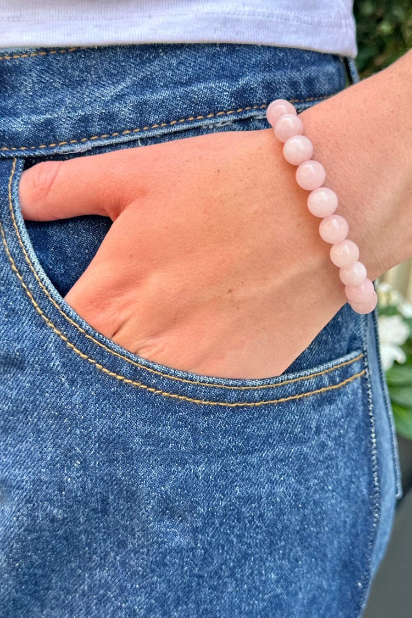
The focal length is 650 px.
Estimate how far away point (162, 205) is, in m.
0.182
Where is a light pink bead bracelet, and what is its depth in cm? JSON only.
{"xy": [322, 204], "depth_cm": 17.7}
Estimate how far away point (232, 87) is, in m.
0.188
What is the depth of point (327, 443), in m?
0.209
